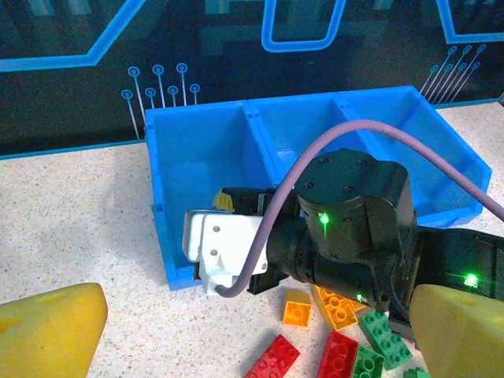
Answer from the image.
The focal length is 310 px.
In the gripper's forward direction, the gap from the tips to the yellow lego at x=296, y=302 measures 20 centimeters.
In the gripper's forward direction, the gap from the tips to the red lego at x=340, y=352 measures 17 centimeters.
The side-to-side move that centers the gripper on the yellow lego at x=296, y=302 is 5 centimeters right.
The arm's lateral step to align the jaws with the red lego at x=340, y=352 is 10 centimeters right.
Aiming the end effector at the red lego at x=340, y=352 requires, in the camera image, a move down.
